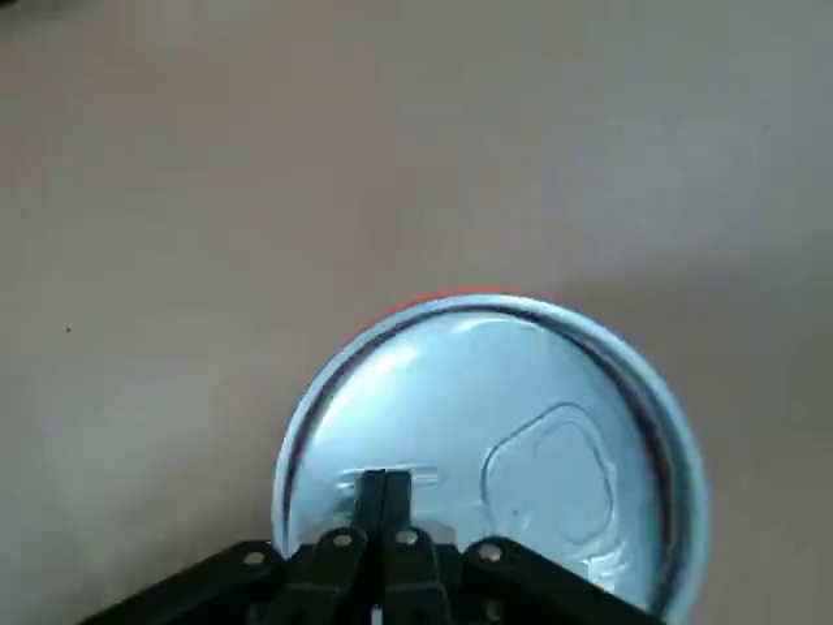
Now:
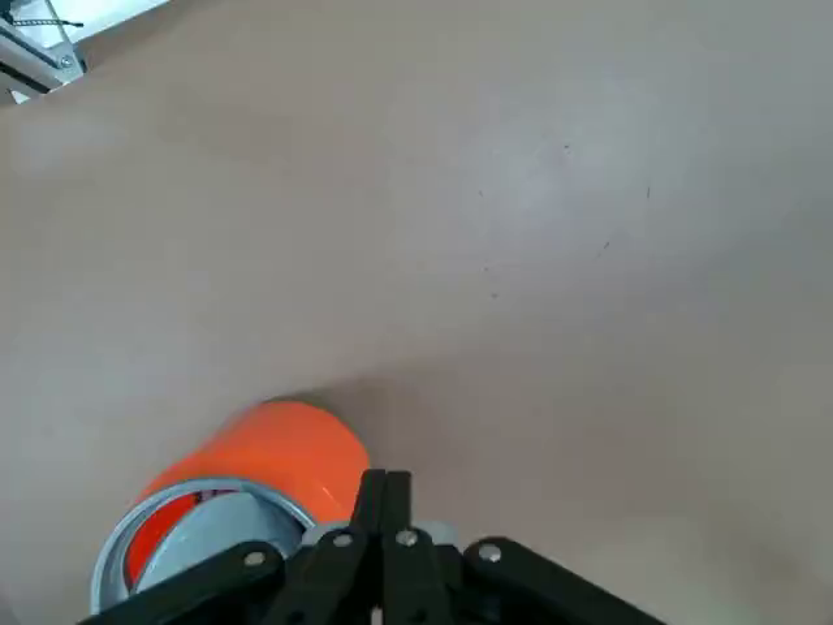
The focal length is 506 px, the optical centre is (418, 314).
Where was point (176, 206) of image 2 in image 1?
[329, 75]
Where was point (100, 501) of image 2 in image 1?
[219, 454]
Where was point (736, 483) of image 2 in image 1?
out of view
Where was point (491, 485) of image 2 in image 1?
[755, 434]
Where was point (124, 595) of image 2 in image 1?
[321, 507]
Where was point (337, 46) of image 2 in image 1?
out of view
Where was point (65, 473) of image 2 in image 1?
[177, 415]
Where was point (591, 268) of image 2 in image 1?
out of view
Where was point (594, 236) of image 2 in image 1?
out of view
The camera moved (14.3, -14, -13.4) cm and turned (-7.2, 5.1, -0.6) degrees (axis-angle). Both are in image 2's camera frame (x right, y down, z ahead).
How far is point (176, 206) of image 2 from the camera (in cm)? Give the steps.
Same point in image 1: (329, 75)
Lens distortion: small
Corrected for the turn = (329, 75) rotated by (7.2, -5.1, 0.6) degrees = (276, -16)
Disparity in y = -16 - 206 = -222 px
Pixels from centre = -16 - 314 = -330 px
Depth = (focal length * move down - pixels from centre * move ahead) / disparity = (506 * (-14) - (-330) * (-13.4)) / (-222) = (-7084 - 4422) / (-222) = -11506 / (-222) = 51.8 cm
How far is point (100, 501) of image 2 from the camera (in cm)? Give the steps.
Same point in image 1: (219, 454)
Lens distortion: small
Corrected for the turn = (219, 454) rotated by (7.2, -5.1, 0.6) degrees = (170, 389)
Disparity in y = 389 - 501 = -112 px
Pixels from centre = 389 - 314 = 75 px
Depth = (focal length * move down - pixels from centre * move ahead) / disparity = (506 * (-14) - 75 * (-13.4)) / (-112) = (-7084 - (-1005)) / (-112) = -6079 / (-112) = 54.3 cm
